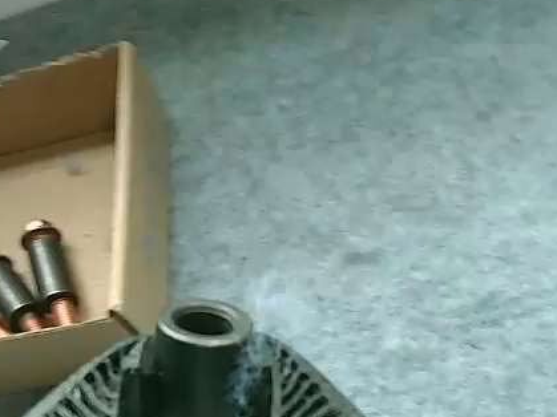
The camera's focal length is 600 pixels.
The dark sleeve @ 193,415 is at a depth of 10.8 centimetres.
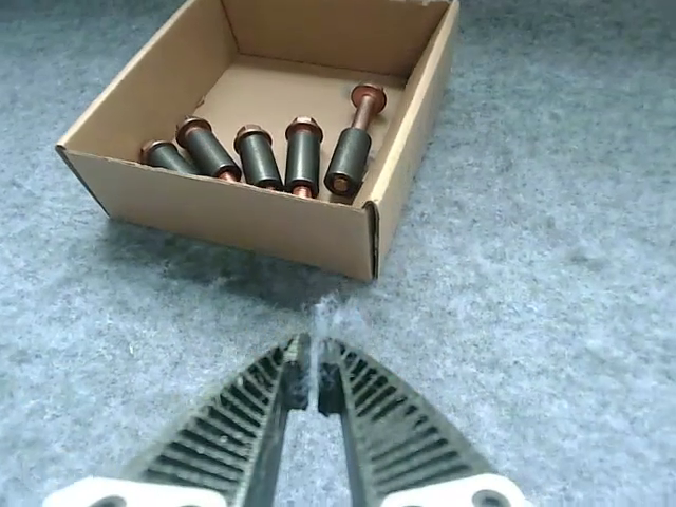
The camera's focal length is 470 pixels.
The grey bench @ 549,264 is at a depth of 21.6 centimetres.
